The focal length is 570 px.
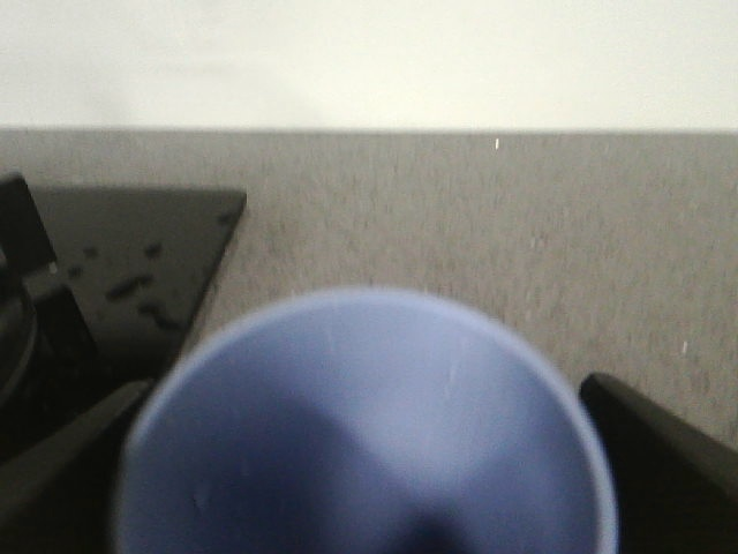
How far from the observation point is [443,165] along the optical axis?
1.327 ft

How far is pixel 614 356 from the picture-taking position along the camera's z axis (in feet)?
0.881

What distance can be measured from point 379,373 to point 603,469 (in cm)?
5.3

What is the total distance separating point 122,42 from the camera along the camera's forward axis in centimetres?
41.7

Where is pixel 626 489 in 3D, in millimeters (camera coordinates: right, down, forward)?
(43, 38, 95)

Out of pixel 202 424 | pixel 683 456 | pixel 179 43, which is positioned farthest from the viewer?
pixel 179 43

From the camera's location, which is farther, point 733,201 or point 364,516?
point 733,201

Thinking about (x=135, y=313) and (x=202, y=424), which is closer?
(x=202, y=424)

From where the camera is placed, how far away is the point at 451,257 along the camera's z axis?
327 mm

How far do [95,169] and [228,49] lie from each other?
129 millimetres

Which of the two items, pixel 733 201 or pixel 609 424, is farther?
pixel 733 201

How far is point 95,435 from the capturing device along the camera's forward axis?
0.088m

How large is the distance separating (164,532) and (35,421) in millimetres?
168

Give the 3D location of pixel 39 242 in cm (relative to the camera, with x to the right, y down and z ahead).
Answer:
(-16.3, -1.0, 28.6)

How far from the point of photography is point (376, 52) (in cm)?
41.2

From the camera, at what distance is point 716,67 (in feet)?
1.342

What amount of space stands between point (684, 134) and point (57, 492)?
0.479 meters

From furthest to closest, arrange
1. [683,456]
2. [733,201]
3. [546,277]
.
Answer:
[733,201] → [546,277] → [683,456]

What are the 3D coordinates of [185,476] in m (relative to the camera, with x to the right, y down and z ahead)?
(-0.033, 0.038, 0.103)

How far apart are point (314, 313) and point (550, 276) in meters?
0.219

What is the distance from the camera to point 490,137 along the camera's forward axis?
0.437 metres

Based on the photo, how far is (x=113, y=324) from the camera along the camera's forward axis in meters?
0.275
